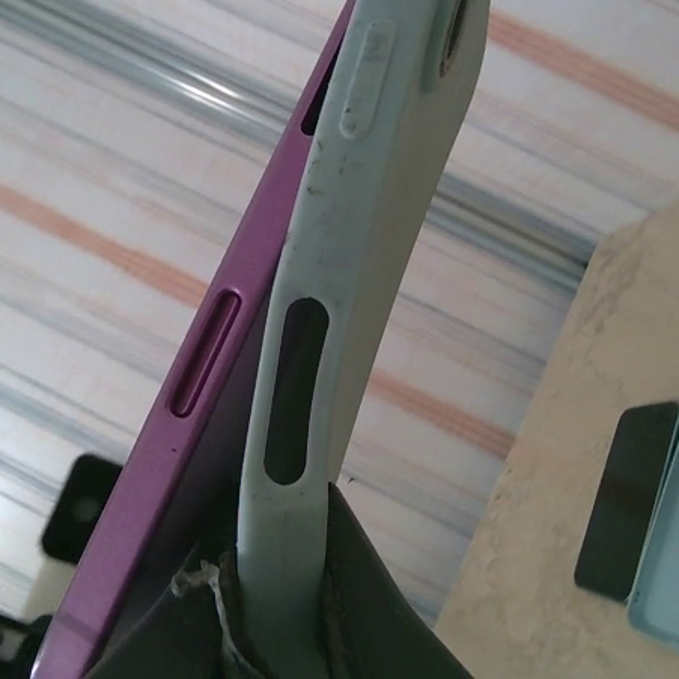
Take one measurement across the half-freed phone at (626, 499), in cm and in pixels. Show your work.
Physical size ≈ 14.6 cm
Edges: (596, 592), (658, 403)
Apparent size = √((658 − 596)² + (592 − 403)²) = 199 px
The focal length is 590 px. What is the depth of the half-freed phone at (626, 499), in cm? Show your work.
Distance = focal length × physical size ÷ apparent size = 590 × 14.6 ÷ 199 = 43.3 cm
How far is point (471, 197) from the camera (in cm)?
75.3
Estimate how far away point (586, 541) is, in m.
0.452
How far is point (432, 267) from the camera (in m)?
0.775
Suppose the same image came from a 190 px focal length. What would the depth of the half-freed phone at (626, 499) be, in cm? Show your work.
Distance = focal length × physical size ÷ apparent size = 190 × 14.6 ÷ 199 = 13.9 cm
